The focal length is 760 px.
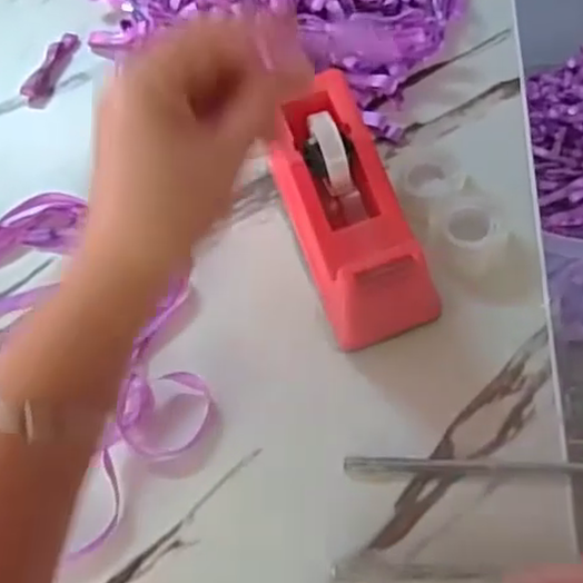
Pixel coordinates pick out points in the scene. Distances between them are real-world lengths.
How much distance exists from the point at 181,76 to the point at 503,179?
25.3cm

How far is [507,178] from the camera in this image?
1.531 feet

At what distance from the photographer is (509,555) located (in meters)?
0.370

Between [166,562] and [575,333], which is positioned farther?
[575,333]

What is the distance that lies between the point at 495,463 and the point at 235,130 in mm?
219

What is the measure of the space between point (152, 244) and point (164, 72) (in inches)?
2.51

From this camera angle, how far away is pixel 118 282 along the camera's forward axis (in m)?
0.276

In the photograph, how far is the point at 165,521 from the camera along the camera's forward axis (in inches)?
15.89

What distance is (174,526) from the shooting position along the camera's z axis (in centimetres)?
40.2

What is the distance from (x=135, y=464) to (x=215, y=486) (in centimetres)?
4.4

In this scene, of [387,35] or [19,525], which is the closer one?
[19,525]

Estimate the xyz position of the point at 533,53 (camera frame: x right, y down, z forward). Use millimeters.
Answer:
(570, -557, 1697)

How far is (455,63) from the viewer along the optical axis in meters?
0.522

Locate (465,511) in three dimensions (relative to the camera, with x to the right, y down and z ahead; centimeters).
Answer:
(8.7, 10.7, 38.4)

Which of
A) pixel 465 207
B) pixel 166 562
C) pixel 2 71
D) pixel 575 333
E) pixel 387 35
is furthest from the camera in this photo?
pixel 575 333

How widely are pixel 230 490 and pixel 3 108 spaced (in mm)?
330

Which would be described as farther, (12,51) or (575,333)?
(575,333)

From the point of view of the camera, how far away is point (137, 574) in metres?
0.396

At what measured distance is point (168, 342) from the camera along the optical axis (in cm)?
45.2

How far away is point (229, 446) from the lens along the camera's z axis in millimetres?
420

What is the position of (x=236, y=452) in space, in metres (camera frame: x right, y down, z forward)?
(-0.028, 0.084, 0.418)

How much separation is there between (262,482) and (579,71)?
0.803 meters

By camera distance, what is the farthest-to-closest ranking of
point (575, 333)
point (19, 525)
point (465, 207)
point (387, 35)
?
1. point (575, 333)
2. point (387, 35)
3. point (465, 207)
4. point (19, 525)
